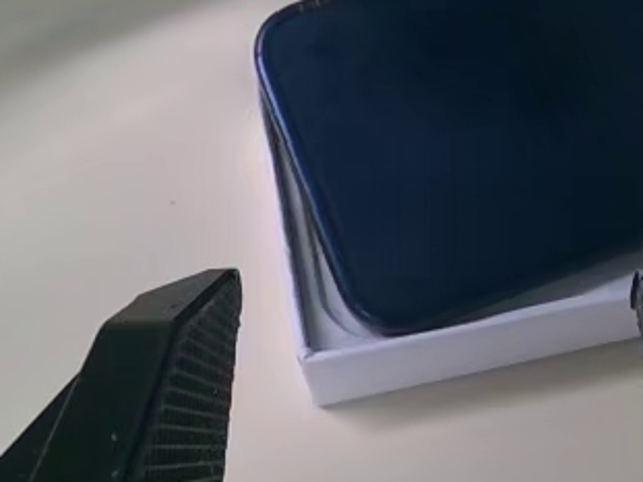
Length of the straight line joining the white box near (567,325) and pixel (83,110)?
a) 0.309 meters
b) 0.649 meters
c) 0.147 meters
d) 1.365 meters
c
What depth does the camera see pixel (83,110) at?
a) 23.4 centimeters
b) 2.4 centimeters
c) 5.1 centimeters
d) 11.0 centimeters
a
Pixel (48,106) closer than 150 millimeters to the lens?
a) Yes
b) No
b
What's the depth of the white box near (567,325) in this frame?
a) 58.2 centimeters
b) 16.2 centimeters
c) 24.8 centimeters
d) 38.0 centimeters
b
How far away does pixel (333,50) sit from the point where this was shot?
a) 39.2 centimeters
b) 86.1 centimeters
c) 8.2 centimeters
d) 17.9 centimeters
d
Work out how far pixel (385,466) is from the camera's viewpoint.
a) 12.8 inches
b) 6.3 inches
b
